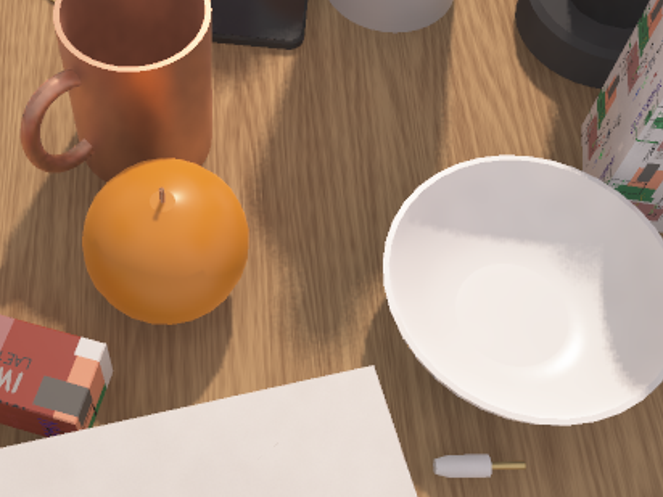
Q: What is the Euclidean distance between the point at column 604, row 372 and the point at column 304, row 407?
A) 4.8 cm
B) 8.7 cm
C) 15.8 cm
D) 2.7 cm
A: C) 15.8 cm
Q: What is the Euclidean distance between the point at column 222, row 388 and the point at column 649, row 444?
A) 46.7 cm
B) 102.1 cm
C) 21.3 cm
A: C) 21.3 cm
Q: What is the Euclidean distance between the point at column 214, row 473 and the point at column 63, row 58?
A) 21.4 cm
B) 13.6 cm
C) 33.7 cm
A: A) 21.4 cm
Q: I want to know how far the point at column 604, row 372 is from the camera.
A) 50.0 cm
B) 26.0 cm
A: A) 50.0 cm
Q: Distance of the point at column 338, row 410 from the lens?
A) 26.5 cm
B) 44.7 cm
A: B) 44.7 cm
